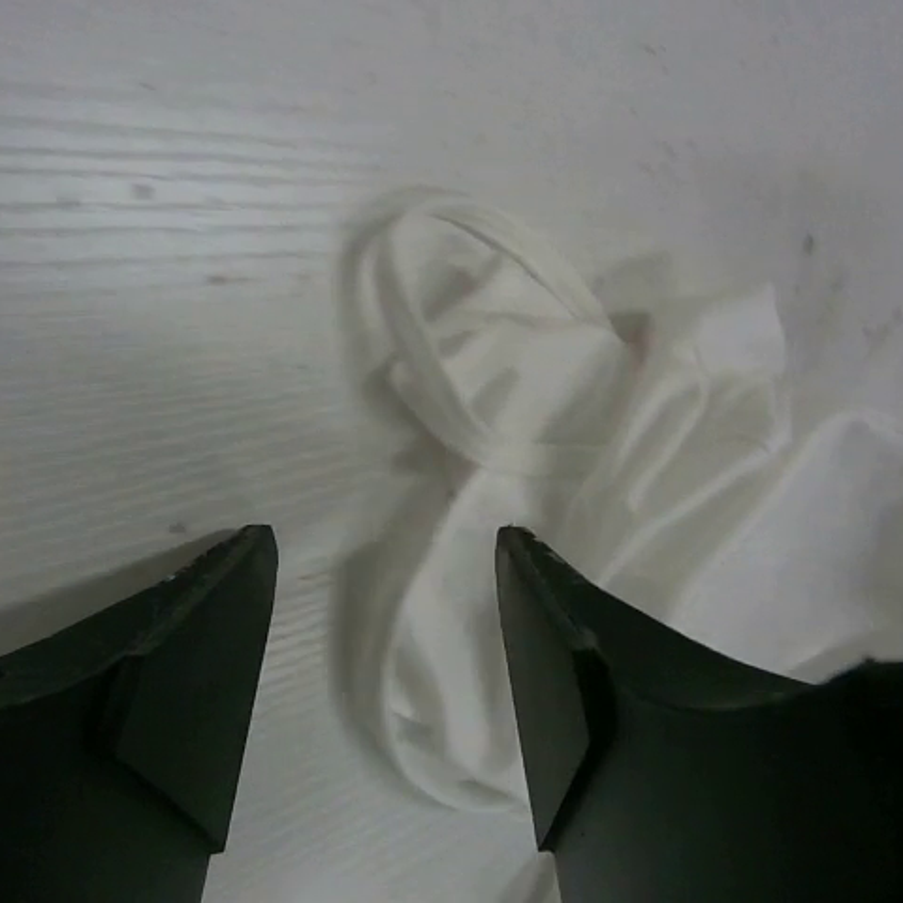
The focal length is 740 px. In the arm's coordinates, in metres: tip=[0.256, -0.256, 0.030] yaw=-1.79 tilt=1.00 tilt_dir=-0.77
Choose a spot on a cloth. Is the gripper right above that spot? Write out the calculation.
Cloth: at (663, 488)
Where the gripper would land: (330, 531)
Error right in the image: about 0.099 m
Error up in the image: about 0.004 m
Image right, in the arm's axes = (cos(yaw), sin(yaw)) = (cos(-1.79), sin(-1.79)) = (-0.217, -0.976)
Image up, in the arm's axes = (-sin(yaw), cos(yaw)) = (0.976, -0.217)
Move = error right * image right + error up * image up = 0.099 * (-0.217, -0.976) + 0.004 * (0.976, -0.217) = (-0.018, -0.097) m
New position = tip + move = (0.256, -0.256) + (-0.018, -0.097) = (0.238, -0.353) m
Distance to move = sqrt((-0.018)^2 + (-0.097)^2) = 0.099 m
Lined up (within 0.02 m)? 0.099 >= 0.02, so no
